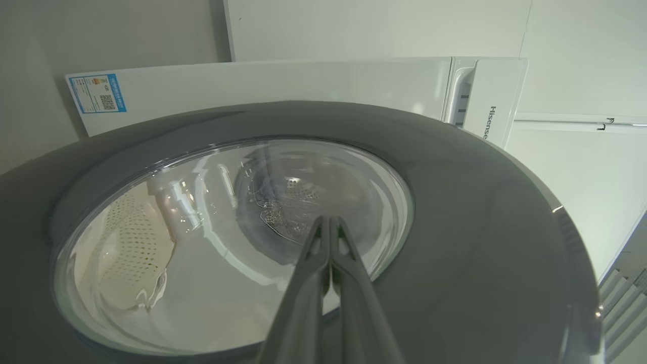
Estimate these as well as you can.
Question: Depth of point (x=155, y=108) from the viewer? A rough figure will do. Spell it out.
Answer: Seventeen inches

